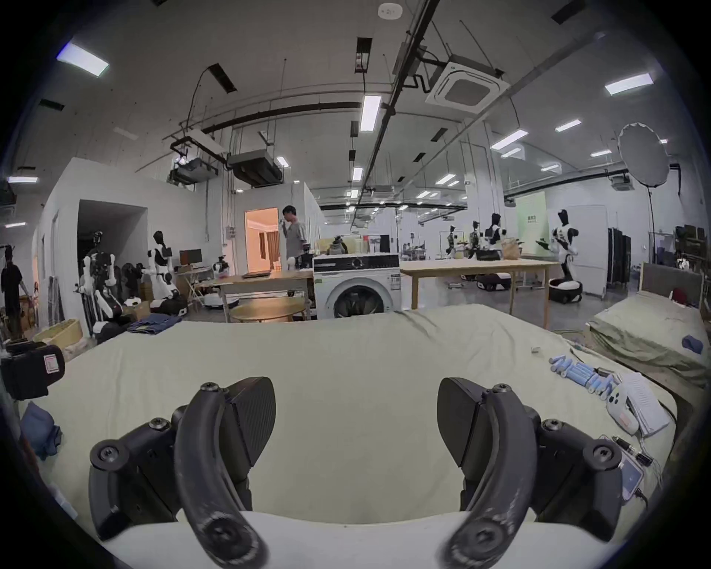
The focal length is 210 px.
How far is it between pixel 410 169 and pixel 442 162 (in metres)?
1.85

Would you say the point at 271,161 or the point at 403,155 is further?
the point at 403,155

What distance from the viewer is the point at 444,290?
4139 millimetres

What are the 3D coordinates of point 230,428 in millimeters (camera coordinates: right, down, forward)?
(-57, 66, 70)

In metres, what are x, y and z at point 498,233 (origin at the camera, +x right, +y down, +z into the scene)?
(2.797, -1.000, 3.416)

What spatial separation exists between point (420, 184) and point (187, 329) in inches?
361.86

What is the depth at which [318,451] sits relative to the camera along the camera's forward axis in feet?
0.88

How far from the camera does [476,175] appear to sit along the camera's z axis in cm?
531.4

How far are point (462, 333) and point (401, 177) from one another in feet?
30.93

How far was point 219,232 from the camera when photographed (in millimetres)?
5129

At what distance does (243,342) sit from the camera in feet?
2.35

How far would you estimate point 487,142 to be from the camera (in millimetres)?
5018

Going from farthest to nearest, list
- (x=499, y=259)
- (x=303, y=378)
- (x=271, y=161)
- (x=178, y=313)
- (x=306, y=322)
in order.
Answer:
(x=271, y=161), (x=178, y=313), (x=499, y=259), (x=306, y=322), (x=303, y=378)

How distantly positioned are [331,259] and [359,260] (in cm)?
18.7

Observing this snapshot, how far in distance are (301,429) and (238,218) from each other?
6.92 metres

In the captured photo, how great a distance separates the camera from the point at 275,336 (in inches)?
30.91

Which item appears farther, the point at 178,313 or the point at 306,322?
the point at 178,313

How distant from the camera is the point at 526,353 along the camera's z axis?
1.541 ft

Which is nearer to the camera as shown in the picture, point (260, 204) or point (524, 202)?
point (524, 202)

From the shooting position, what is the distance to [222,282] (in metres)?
1.44

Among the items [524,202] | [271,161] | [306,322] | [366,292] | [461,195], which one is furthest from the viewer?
[461,195]

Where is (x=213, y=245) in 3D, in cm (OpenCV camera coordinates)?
(-410.2, -111.9, 513.6)

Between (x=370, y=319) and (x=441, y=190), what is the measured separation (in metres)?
8.57
